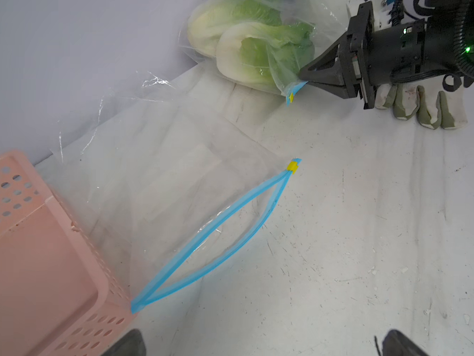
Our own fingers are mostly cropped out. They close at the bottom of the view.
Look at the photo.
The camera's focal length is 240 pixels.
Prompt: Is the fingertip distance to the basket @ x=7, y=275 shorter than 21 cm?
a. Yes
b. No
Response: b

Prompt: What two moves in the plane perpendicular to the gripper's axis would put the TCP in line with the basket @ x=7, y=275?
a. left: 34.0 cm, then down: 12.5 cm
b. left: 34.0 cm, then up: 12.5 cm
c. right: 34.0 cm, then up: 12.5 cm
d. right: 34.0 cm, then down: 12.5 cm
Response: a

